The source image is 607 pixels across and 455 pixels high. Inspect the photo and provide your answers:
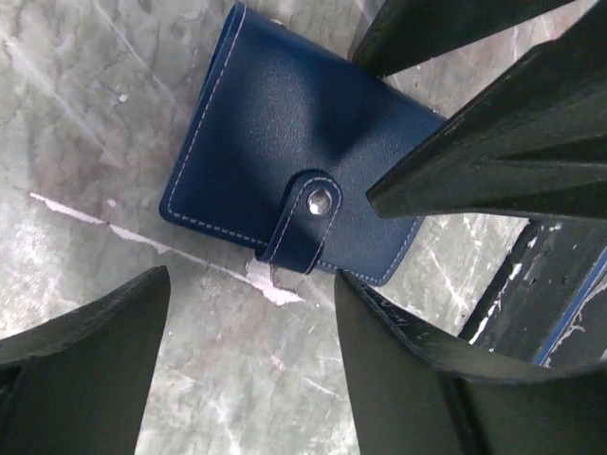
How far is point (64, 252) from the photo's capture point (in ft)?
0.454

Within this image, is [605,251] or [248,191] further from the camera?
[605,251]

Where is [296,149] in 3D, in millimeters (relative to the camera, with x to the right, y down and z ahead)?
(-3, -28, 147)

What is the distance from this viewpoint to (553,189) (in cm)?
11.3

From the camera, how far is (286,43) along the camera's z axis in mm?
136

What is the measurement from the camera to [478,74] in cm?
19.0

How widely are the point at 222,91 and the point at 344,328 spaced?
0.086 metres

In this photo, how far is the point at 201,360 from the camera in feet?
0.570

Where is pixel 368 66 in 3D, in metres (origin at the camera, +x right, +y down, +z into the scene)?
(0.024, -0.060, 0.154)

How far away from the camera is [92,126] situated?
13.1 cm

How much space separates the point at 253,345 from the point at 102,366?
0.101 m

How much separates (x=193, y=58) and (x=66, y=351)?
10.6 cm

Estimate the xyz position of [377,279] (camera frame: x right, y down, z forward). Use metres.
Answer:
(0.031, 0.022, 0.180)

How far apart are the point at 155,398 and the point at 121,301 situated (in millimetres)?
89

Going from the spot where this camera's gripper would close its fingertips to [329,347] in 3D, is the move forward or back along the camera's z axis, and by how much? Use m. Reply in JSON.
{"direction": "forward", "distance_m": 0.052}

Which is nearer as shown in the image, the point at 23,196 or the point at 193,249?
the point at 23,196

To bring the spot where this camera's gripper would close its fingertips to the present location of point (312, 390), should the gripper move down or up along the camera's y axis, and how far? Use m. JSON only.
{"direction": "down", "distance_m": 0.063}

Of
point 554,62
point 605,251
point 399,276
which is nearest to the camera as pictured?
point 554,62

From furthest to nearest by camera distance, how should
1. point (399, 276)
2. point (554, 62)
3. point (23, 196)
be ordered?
point (399, 276)
point (23, 196)
point (554, 62)

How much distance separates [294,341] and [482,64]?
15.1cm

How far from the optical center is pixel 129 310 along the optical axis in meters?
0.103

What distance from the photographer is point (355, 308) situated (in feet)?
0.382

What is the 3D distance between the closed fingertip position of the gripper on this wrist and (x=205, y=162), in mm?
44

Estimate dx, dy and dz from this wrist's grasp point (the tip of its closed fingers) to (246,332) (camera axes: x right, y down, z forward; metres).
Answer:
(-0.006, 0.028, 0.031)

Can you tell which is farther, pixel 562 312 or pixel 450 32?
pixel 562 312

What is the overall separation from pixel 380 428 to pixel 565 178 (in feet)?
0.254

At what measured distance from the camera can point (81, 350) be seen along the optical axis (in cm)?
7.6
